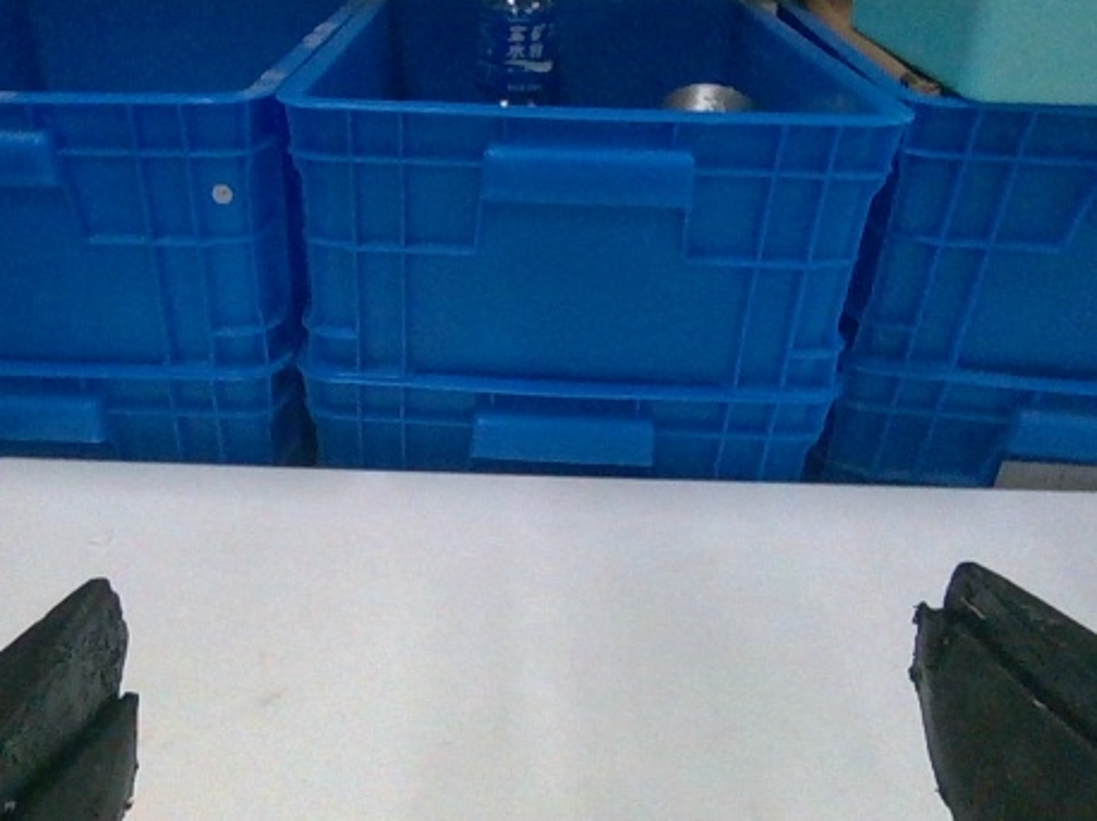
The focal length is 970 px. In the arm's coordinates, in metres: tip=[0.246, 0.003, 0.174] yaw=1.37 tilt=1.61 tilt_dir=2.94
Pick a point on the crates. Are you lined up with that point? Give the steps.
Crates: pixel (595, 233)
Spot straight below the gripper: below the image
Offset right in the image ≈ 0.068 m
Offset up in the image ≈ 0.408 m
Image right, in the arm's axes = (cos(yaw), sin(yaw)) = (cos(1.37), sin(1.37)) = (0.199, 0.980)
Image up, in the arm's axes = (-sin(yaw), cos(yaw)) = (-0.980, 0.199)
Move = offset right × image right + offset up × image up = 0.068 × (0.199, 0.980) + 0.408 × (-0.980, 0.199) = (-0.386, 0.148) m
Goal = tip + move = (0.246, 0.003) + (-0.386, 0.148) = (-0.140, 0.151) m
Length of the move = √((-0.386)² + 0.148²) = 0.413 m
Lined up (within 0.02 m)? 0.413 ≥ 0.02, so no
